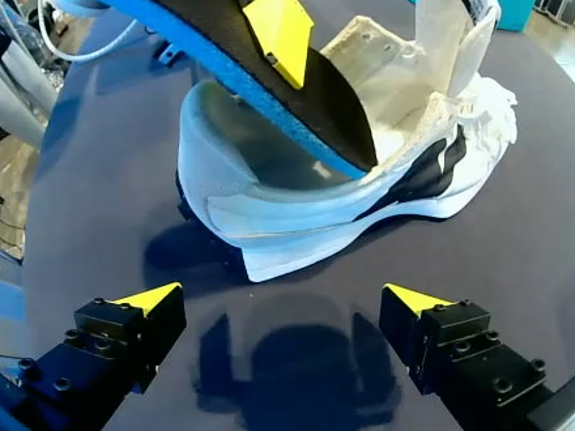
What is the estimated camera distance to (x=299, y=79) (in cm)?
8.7

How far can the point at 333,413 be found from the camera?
14.9cm

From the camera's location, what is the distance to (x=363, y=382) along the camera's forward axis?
0.157m

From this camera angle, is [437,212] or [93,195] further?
[93,195]

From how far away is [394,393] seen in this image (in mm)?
151

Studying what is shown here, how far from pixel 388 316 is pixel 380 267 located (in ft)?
0.260

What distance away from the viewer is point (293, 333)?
6.82 inches

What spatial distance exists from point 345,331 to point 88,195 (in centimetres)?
26.0

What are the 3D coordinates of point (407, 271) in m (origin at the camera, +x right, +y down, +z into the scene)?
(0.087, 0.042, 0.185)

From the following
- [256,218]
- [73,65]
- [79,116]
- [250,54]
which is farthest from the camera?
[73,65]

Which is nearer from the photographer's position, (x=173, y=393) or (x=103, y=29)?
(x=173, y=393)

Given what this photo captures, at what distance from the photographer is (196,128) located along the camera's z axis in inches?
3.69

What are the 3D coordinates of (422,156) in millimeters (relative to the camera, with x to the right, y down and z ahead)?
(73, -31, 133)

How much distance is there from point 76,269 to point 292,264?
0.195m

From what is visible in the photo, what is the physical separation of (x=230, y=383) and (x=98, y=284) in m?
0.135

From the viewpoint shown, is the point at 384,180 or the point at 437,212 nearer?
the point at 384,180

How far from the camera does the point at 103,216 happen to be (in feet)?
0.695

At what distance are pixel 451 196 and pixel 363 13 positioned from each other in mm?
328

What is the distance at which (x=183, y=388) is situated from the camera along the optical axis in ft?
0.518

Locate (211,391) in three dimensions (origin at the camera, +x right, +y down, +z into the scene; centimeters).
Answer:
(-5.2, 12.4, 15.8)

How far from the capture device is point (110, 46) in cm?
33.1

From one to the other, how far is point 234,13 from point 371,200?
0.106m

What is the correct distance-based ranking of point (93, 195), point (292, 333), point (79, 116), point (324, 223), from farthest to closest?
1. point (79, 116)
2. point (93, 195)
3. point (292, 333)
4. point (324, 223)
